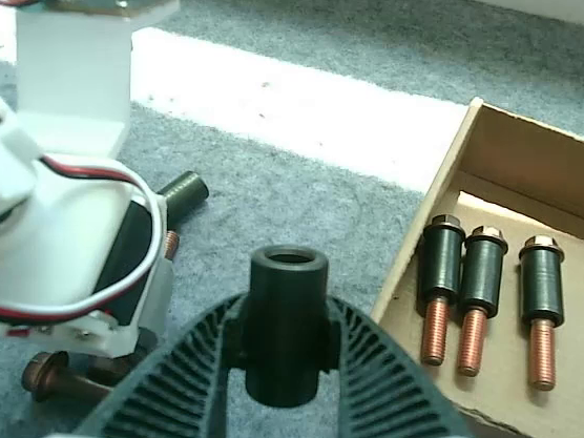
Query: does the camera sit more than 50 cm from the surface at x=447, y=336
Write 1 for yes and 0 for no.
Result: 0
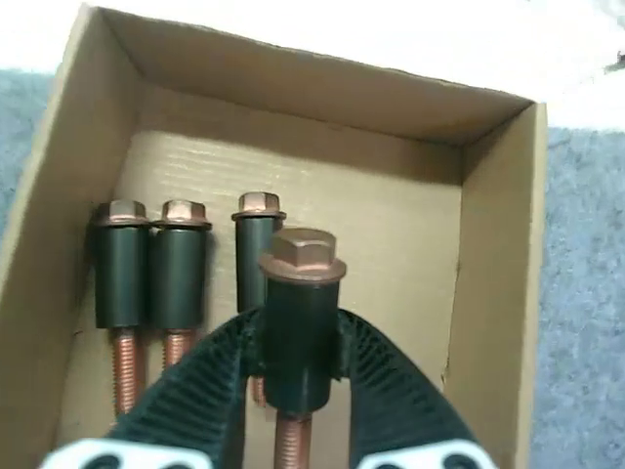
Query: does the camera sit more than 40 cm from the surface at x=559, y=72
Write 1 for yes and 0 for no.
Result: 0
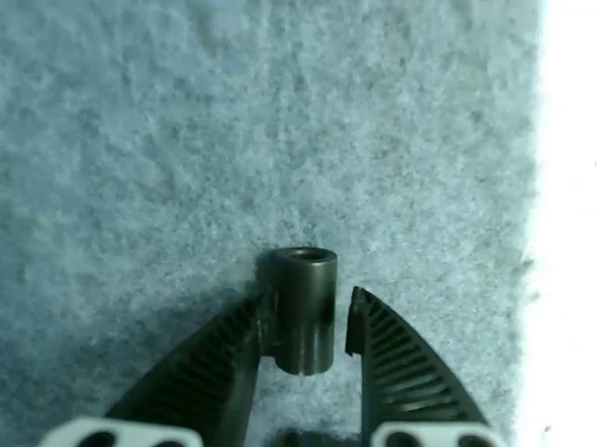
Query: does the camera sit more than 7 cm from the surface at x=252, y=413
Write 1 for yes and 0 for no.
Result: 1
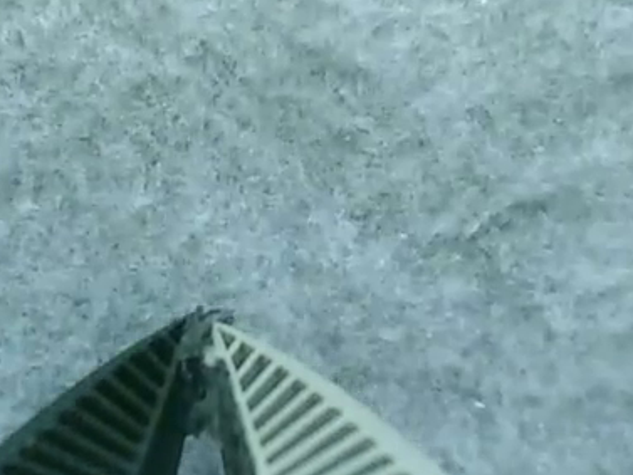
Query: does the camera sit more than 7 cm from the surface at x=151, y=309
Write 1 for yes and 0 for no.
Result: 1
